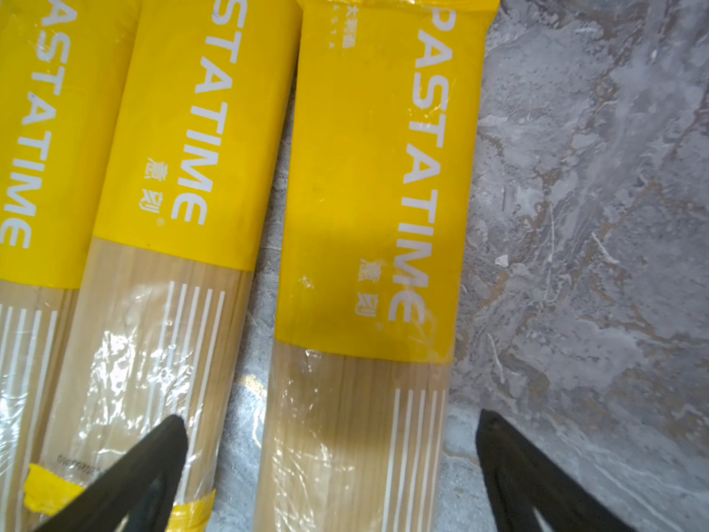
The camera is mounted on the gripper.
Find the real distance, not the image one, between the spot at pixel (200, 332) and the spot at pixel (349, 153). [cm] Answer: 10
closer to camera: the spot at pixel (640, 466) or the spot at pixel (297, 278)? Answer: spot at pixel (297, 278)
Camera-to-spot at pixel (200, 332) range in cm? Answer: 13
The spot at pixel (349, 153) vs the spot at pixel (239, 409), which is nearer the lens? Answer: spot at pixel (349, 153)
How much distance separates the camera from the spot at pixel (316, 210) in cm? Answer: 13
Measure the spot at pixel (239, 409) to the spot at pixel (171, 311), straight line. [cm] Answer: 6
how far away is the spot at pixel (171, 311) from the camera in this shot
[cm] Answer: 13
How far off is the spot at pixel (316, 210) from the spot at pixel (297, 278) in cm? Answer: 3
